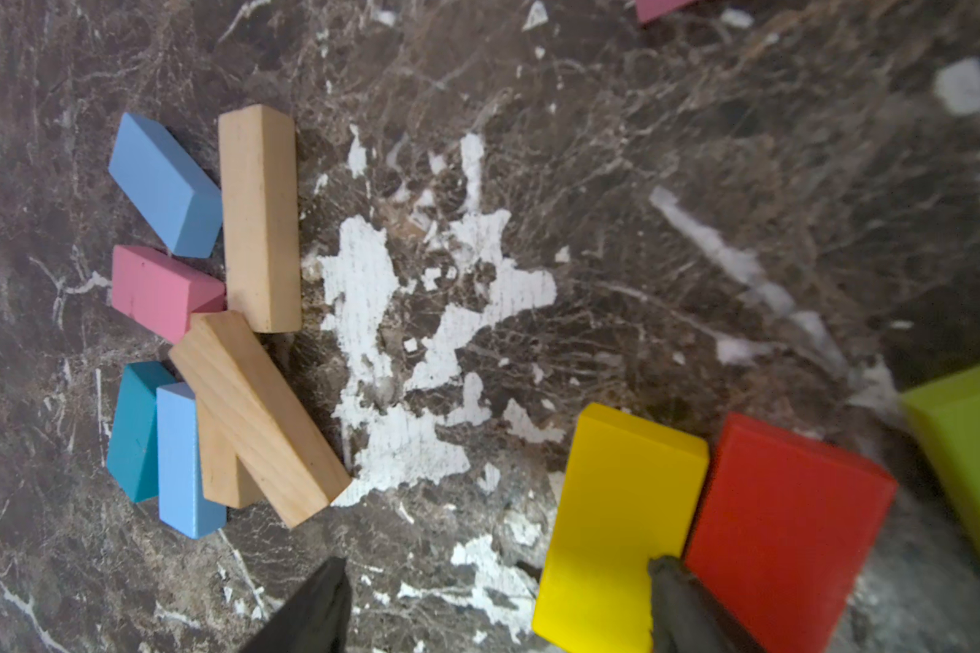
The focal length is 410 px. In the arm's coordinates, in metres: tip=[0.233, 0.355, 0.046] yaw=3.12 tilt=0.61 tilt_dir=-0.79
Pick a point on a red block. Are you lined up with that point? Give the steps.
Red block: pixel (798, 499)
Spot straight below the gripper: (551, 519)
Error right in the image ~ 0.059 m
Error up in the image ~ 0.021 m
Image right, in the arm's axes = (cos(yaw), sin(yaw)) = (cos(3.12), sin(3.12)) = (-1.000, 0.022)
Image up, in the arm's axes = (-sin(yaw), cos(yaw)) = (-0.022, -1.000)
Move = error right * image right + error up * image up = 0.059 * (-1.000, 0.022) + 0.021 * (-0.022, -1.000) = (-0.059, -0.020) m
Goal = tip + move = (0.233, 0.355) + (-0.059, -0.020) = (0.174, 0.335) m
Distance to move = sqrt((-0.059)**2 + (-0.020)**2) = 0.062 m
Lined up (within 0.02 m)? 0.062 >= 0.02, so no
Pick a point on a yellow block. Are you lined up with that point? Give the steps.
Yellow block: pixel (634, 463)
Spot straight below the gripper: (551, 519)
Error right in the image ~ 0.025 m
Error up in the image ~ 0.025 m
Image right, in the arm's axes = (cos(yaw), sin(yaw)) = (cos(3.12), sin(3.12)) = (-1.000, 0.022)
Image up, in the arm's axes = (-sin(yaw), cos(yaw)) = (-0.022, -1.000)
Move = error right * image right + error up * image up = 0.025 * (-1.000, 0.022) + 0.025 * (-0.022, -1.000) = (-0.026, -0.024) m
Goal = tip + move = (0.233, 0.355) + (-0.026, -0.024) = (0.207, 0.331) m
Distance to move = sqrt((-0.026)**2 + (-0.024)**2) = 0.035 m
Lined up (within 0.02 m)? 0.035 >= 0.02, so no
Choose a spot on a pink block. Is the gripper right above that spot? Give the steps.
Pink block: pixel (160, 289)
Spot straight below the gripper: (551, 519)
Error right in the image ~ -0.172 m
Error up in the image ~ 0.068 m
Image right, in the arm's axes = (cos(yaw), sin(yaw)) = (cos(3.12), sin(3.12)) = (-1.000, 0.022)
Image up, in the arm's axes = (-sin(yaw), cos(yaw)) = (-0.022, -1.000)
Move = error right * image right + error up * image up = -0.172 * (-1.000, 0.022) + 0.068 * (-0.022, -1.000) = (0.171, -0.072) m
Goal = tip + move = (0.233, 0.355) + (0.171, -0.072) = (0.404, 0.283) m
Distance to move = sqrt(0.171**2 + (-0.072)**2) = 0.186 m
Lined up (within 0.02 m)? 0.186 >= 0.02, so no
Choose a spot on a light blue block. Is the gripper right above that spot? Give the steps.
Light blue block: pixel (168, 187)
Spot straight below the gripper: (551, 519)
Error right in the image ~ -0.159 m
Error up in the image ~ 0.107 m
Image right, in the arm's axes = (cos(yaw), sin(yaw)) = (cos(3.12), sin(3.12)) = (-1.000, 0.022)
Image up, in the arm's axes = (-sin(yaw), cos(yaw)) = (-0.022, -1.000)
Move = error right * image right + error up * image up = -0.159 * (-1.000, 0.022) + 0.107 * (-0.022, -1.000) = (0.157, -0.110) m
Goal = tip + move = (0.233, 0.355) + (0.157, -0.110) = (0.390, 0.245) m
Distance to move = sqrt(0.157**2 + (-0.110)**2) = 0.192 m
Lined up (within 0.02 m)? 0.192 >= 0.02, so no
